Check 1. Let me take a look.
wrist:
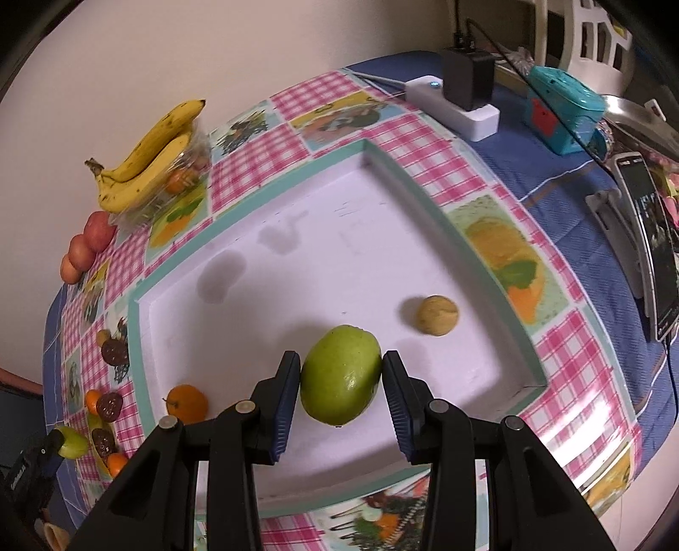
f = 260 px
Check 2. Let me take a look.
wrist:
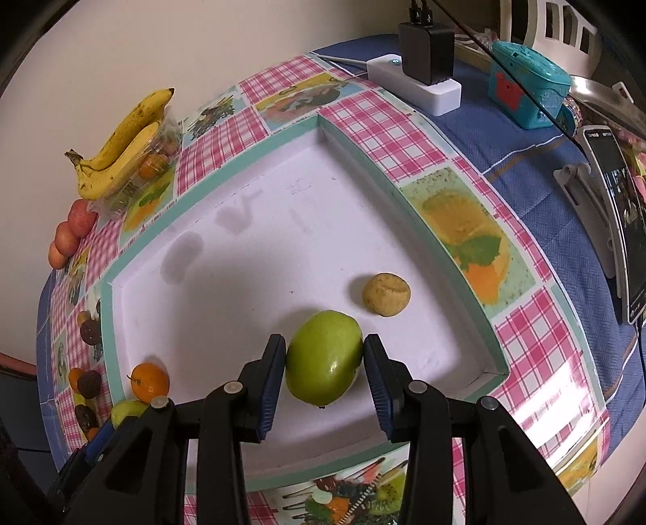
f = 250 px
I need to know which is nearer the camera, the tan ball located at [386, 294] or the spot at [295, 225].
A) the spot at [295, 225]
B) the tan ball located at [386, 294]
B)
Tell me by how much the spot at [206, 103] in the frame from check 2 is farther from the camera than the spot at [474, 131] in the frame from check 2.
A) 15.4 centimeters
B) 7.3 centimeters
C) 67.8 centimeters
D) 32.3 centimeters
A)
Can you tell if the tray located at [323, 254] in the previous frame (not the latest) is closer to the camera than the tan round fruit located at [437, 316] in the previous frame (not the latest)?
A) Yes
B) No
B)
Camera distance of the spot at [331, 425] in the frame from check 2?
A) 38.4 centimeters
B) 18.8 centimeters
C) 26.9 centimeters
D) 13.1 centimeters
D)
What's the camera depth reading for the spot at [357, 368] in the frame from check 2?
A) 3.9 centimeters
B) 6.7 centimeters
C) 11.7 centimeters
C)
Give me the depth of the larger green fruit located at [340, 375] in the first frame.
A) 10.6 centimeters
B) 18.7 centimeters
A)
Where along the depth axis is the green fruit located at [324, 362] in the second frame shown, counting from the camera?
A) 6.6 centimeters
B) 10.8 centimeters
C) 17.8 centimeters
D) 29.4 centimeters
B)
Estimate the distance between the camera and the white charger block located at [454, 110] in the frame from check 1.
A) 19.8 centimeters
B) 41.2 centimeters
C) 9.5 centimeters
A)
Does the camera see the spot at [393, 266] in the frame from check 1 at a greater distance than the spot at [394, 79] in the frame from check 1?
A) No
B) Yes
A)
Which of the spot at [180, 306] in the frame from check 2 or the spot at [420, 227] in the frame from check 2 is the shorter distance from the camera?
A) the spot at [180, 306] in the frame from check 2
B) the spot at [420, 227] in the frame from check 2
B)
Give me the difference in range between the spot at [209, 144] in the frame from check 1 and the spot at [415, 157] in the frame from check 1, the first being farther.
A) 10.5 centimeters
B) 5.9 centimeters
A)
